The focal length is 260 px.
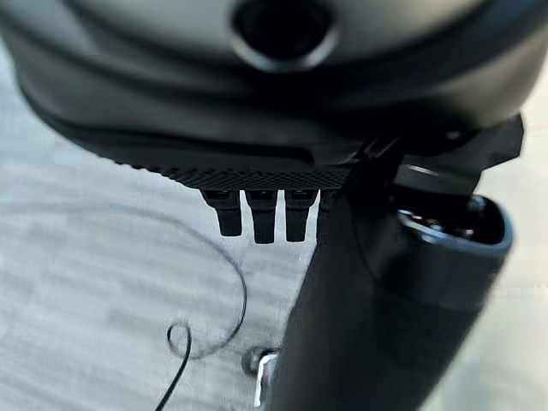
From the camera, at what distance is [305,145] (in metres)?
0.060

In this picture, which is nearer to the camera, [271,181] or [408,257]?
[408,257]

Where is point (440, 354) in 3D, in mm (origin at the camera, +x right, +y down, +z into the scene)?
(38, 34, 64)

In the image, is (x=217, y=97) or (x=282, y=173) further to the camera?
(x=282, y=173)

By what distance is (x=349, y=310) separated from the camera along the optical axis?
64 millimetres

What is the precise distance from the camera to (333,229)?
0.067m

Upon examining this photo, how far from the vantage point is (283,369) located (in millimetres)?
94

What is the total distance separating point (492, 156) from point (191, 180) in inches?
3.28

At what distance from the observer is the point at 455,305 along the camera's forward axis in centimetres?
5.3

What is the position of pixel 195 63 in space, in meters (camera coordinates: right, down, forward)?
(-0.016, -0.027, 0.047)

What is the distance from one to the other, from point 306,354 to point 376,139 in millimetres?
65

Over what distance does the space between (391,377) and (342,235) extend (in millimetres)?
39

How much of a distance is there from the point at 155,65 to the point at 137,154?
0.027 metres

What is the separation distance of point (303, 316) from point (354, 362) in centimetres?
1.9

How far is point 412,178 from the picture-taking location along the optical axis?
5.3cm

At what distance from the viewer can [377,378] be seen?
0.068 metres

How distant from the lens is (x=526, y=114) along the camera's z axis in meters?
0.316

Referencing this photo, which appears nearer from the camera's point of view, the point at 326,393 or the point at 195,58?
the point at 195,58

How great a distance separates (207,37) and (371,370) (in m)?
0.082

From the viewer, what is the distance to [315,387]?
8.1 cm

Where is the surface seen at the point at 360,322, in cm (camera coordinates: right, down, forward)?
(1.8, 2.6, 6.3)
